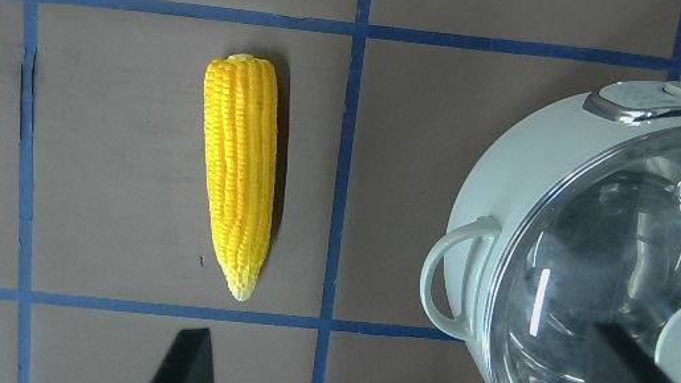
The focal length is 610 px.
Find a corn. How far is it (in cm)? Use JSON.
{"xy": [241, 88], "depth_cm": 41.5}
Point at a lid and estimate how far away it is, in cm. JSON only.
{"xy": [656, 227], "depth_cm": 43.8}
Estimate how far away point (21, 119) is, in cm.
46.1
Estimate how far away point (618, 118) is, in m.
0.36
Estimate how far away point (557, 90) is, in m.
0.47
